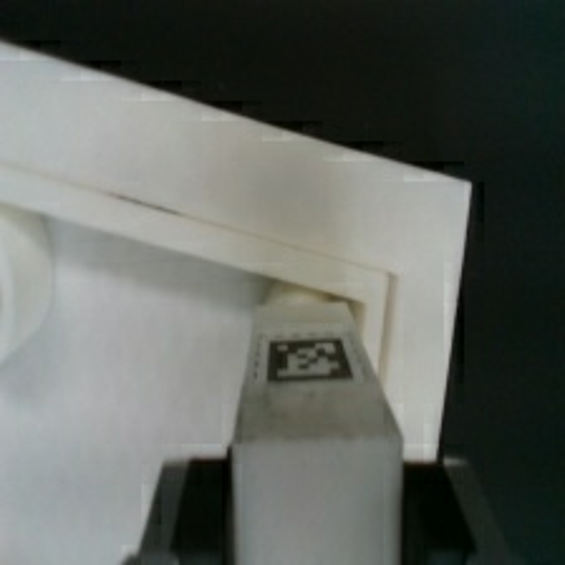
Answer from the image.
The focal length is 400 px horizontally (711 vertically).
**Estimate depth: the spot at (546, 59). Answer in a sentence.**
It's about 15.2 cm away.

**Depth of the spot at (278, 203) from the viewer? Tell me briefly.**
13.2 cm or so.

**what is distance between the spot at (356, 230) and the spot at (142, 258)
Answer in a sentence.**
The distance is about 8.5 cm.

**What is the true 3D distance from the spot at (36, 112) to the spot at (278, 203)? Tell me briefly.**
approx 8.0 cm

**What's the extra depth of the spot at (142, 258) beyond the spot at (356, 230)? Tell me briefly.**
Just about 2.6 cm.

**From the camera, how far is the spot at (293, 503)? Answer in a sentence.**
I'd estimate 6.9 cm.

